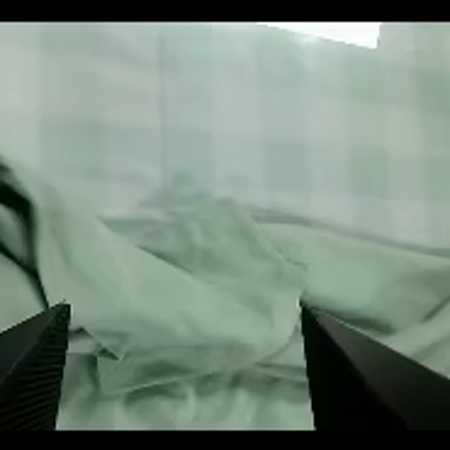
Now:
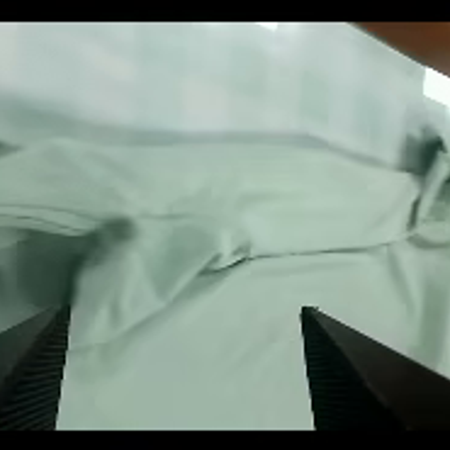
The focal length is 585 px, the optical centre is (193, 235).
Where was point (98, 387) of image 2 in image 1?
[157, 400]
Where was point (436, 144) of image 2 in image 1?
out of view
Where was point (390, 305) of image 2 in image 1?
out of view
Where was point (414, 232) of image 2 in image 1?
out of view
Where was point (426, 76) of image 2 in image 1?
out of view
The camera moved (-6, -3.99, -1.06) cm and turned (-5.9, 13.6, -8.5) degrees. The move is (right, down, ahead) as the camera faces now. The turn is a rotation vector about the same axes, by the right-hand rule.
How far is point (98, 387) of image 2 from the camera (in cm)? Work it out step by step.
Match in image 1: (157, 400)
Lens distortion: small
Corrected for the turn = (157, 400) rotated by (5.9, -13.6, 8.5) degrees = (-5, 325)
Disparity in x = -5 − 98 = -103 px
Pixels from centre = -5 − 193 = -198 px
Depth = (focal length × move right − pixels from centre × move ahead) / disparity = (585 × (-6) − (-198) × (-1.06)) / (-103) = (-3510 − 209.88) / (-103) = -3719.88 / (-103) = 36.1 cm
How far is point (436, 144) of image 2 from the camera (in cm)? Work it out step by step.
Match in image 1: out of view, so can't triangulate
Depth ≈ 60.2 cm
